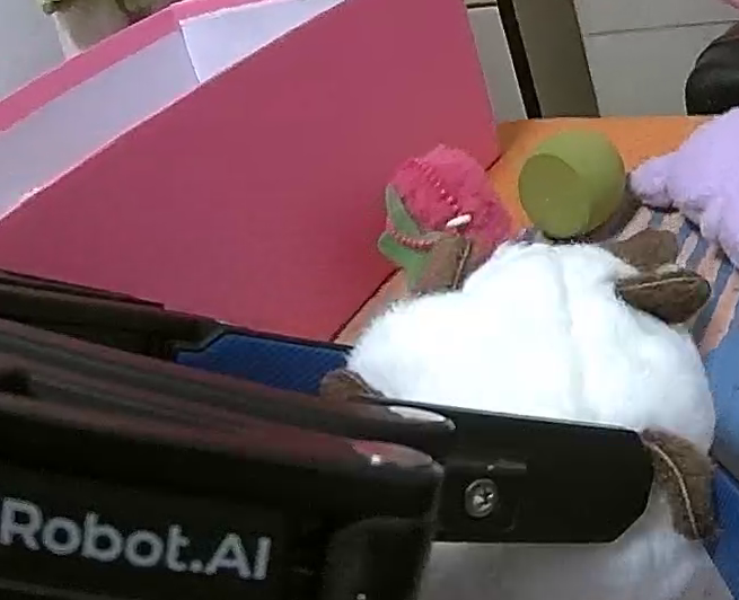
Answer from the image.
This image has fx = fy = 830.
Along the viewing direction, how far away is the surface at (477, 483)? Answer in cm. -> about 10.1 centimetres
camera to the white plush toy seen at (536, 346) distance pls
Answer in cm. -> about 12.9 centimetres
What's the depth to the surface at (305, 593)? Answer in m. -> about 0.071 metres
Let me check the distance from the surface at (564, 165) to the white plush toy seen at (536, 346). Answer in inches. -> about 7.7 inches
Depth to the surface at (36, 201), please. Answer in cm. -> about 21.9 centimetres
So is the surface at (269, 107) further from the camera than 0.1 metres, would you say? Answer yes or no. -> yes
